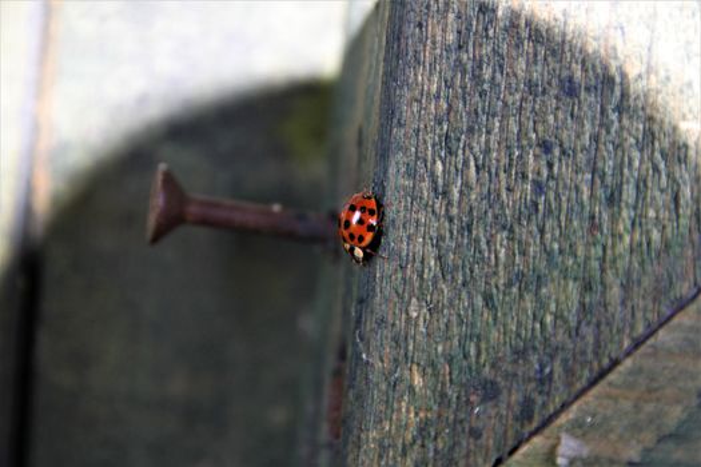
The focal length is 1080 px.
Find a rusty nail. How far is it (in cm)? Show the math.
Location: (227, 214)
Endpoints: (148, 203), (334, 230)
Size in the image = sqrt((334 - 148)^2 + (230 - 203)^2) = 188 px
True size ≈ 2.2 cm
Depth = focal length * true size / size in the image = 1080 * 2.2 / 188 = 12.6 cm
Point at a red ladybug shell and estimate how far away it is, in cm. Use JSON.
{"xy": [361, 224], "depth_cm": 9.7}
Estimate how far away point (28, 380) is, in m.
0.142
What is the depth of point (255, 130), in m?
0.142
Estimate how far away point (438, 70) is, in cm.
9.3
